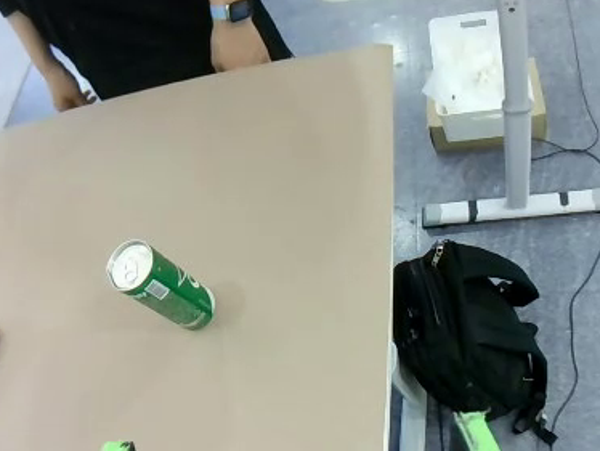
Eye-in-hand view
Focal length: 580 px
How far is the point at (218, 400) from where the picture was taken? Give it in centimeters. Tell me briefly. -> The camera sees the point at (218, 400) at a depth of 59.2 cm.
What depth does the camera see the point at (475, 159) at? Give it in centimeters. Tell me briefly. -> The camera sees the point at (475, 159) at a depth of 162.1 cm.
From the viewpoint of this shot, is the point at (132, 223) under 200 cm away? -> yep
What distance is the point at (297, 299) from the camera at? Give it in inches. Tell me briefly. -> Seen from the camera, the point at (297, 299) lies at a depth of 24.2 in.
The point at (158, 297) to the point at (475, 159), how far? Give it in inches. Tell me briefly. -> distance from the point at (158, 297) to the point at (475, 159) is roughly 50.4 in
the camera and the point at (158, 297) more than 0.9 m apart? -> nope
